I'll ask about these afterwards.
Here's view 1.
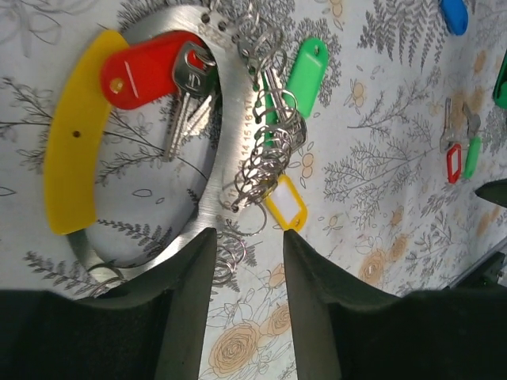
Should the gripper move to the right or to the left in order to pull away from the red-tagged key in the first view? Right.
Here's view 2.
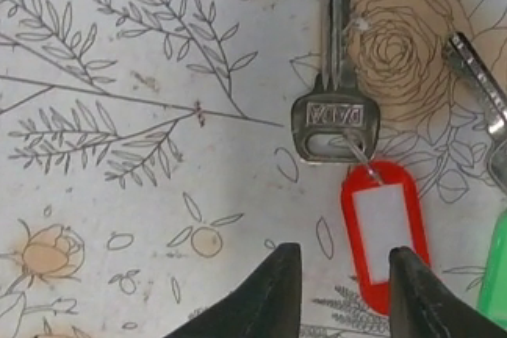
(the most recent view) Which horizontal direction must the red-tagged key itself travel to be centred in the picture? Left.
